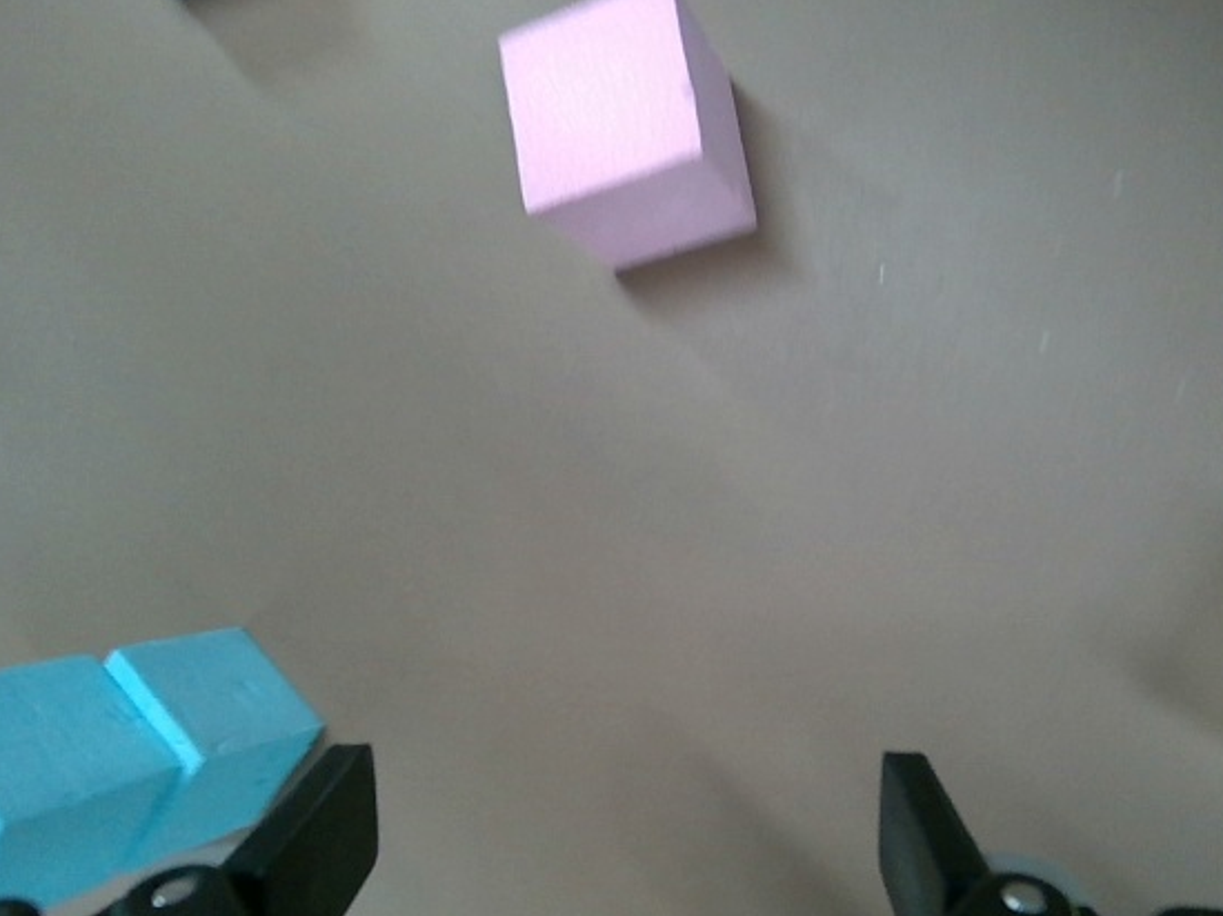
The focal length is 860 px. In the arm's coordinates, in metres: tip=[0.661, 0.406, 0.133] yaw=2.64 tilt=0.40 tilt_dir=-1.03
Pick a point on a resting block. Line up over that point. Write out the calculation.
Resting block: at (614, 81)
Going straight down, the gripper lands at: (797, 660)
Error right in the image ~ -0.039 m
Error up in the image ~ 0.184 m
Image right, in the arm's axes = (cos(yaw), sin(yaw)) = (cos(2.64), sin(2.64)) = (-0.877, 0.481)
Image up, in the arm's axes = (-sin(yaw), cos(yaw)) = (-0.481, -0.877)
Move = error right * image right + error up * image up = -0.039 * (-0.877, 0.481) + 0.184 * (-0.481, -0.877) = (-0.054, -0.180) m
New position = tip + move = (0.661, 0.406) + (-0.054, -0.180) = (0.607, 0.226) m
Distance to move = sqrt((-0.054)**2 + (-0.180)**2) = 0.188 m
Lined up before the move (within 0.02 m)? 0.188 >= 0.02, so no
